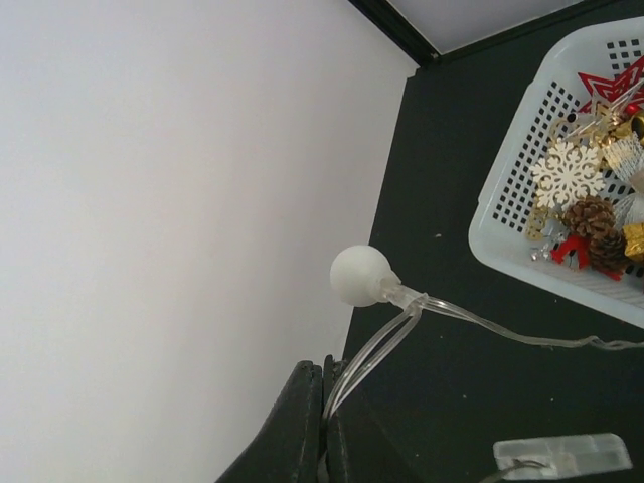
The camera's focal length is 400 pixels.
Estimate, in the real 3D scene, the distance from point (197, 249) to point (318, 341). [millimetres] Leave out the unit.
254

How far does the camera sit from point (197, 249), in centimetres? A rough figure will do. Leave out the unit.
51

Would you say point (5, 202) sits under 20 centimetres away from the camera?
Nope.

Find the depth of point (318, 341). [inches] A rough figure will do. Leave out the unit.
25

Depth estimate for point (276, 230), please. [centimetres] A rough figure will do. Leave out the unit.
58

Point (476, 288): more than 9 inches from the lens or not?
Yep.

